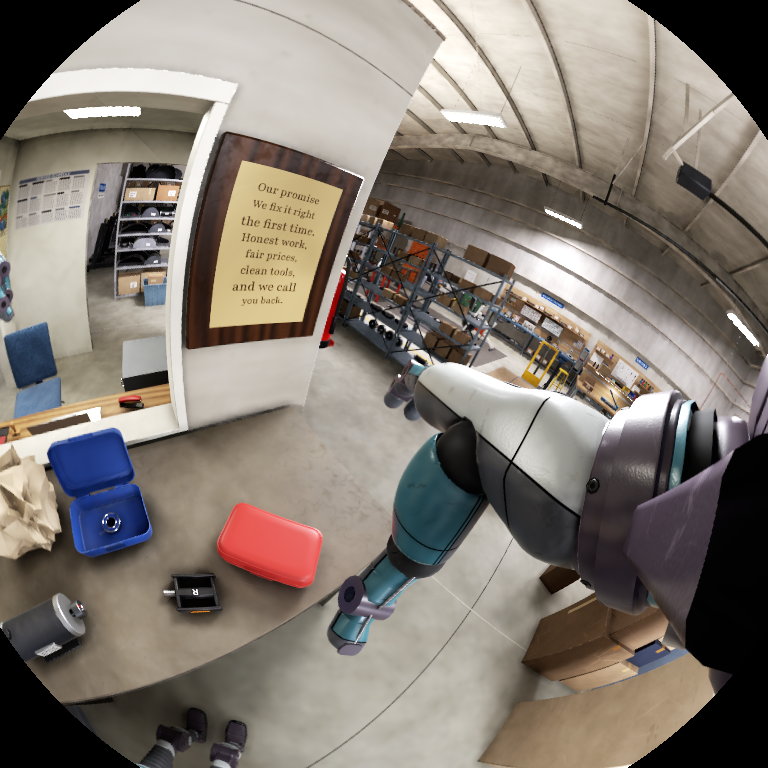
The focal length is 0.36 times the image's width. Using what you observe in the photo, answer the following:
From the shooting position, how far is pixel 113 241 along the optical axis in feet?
15.354

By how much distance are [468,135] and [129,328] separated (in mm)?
10266

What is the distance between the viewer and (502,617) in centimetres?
136.4

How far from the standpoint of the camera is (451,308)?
3.387 metres

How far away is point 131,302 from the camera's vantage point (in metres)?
2.885

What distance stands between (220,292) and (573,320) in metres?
10.053

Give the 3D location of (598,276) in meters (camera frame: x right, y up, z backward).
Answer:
(7.169, 3.593, -6.688)

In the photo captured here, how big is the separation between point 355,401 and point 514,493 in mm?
2998

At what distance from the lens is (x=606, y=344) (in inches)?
274.71

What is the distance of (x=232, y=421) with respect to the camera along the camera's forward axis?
788mm

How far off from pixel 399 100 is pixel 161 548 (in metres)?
1.246

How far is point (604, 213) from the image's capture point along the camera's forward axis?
5.872 meters

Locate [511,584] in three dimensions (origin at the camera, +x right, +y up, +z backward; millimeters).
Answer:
(1034, -1626, -1635)

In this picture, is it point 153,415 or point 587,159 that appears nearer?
point 153,415

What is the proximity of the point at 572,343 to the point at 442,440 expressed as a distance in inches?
397.86

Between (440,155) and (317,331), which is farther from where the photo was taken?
(440,155)

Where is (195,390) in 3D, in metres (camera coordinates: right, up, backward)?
(-0.513, -0.018, -0.624)

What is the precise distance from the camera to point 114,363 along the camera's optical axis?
1908 mm

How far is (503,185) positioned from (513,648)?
12.319 meters

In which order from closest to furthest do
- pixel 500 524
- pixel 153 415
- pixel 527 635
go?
pixel 153 415 < pixel 527 635 < pixel 500 524

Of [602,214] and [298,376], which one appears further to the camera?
[602,214]

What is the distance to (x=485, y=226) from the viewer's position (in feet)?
29.257

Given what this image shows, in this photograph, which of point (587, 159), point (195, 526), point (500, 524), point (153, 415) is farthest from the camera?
point (587, 159)
